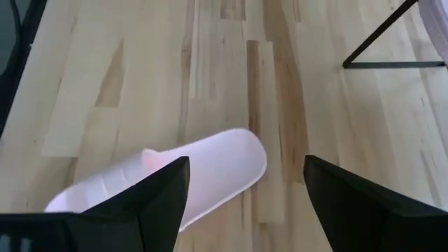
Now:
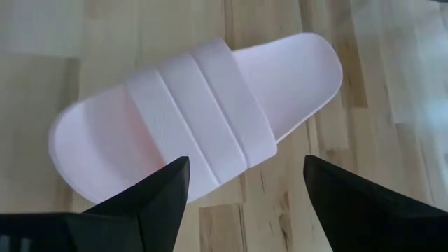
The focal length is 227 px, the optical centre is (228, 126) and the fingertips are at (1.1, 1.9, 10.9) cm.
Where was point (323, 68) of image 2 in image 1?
[248, 156]
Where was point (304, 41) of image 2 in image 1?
[234, 135]
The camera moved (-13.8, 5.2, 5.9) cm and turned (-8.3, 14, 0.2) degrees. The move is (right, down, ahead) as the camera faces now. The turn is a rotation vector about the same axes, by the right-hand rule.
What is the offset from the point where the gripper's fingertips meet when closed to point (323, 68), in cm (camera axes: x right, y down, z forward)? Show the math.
Match in image 1: (248, 156)
Lens distortion: small
With the camera's turn undone = (248, 156) rotated by (8.3, -14, -0.2) degrees = (192, 123)
Shift in x = 192 - 323 = -131 px
Pixels from centre = 192 - 228 = -36 px
Depth = (focal length * move right - pixels from centre * move ahead) / shift = (227 * (-13.8) - (-36) * 5.9) / (-131) = (-3132.6 - (-212.4)) / (-131) = -2920.2 / (-131) = 22.3 cm
Right of the camera = (x - centre x) * depth / focal length = (323 - 228) * 22.3 / 227 = 9.3 cm
Down from the camera = (y - centre y) * depth / focal length = (68 - 126) * 22.3 / 227 = -5.7 cm
From the fingertips = (right, down, depth) - fingertips = (9.3, -5.7, 22.3) - (1.1, 1.9, 10.9) = (8.2, -7.6, 11.4) cm
Between the fingers? no
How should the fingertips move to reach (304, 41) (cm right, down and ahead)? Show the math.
Match in image 1: (234, 135)
Lens distortion: small
With the camera's turn undone = (234, 135) rotated by (8.3, -14, -0.2) degrees = (177, 102)
Shift in x = 177 - 304 = -127 px
Pixels from centre = 177 - 228 = -51 px
Depth = (focal length * move right - pixels from centre * move ahead) / shift = (227 * (-13.8) - (-51) * 5.9) / (-127) = (-3132.6 - (-300.9)) / (-127) = -2831.7 / (-127) = 22.3 cm
Right of the camera = (x - centre x) * depth / focal length = (304 - 228) * 22.3 / 227 = 7.5 cm
Down from the camera = (y - centre y) * depth / focal length = (41 - 126) * 22.3 / 227 = -8.4 cm
From the fingertips = (right, down, depth) - fingertips = (7.5, -8.4, 22.3) - (1.1, 1.9, 10.9) = (6.4, -10.3, 11.4) cm
Between the fingers? no
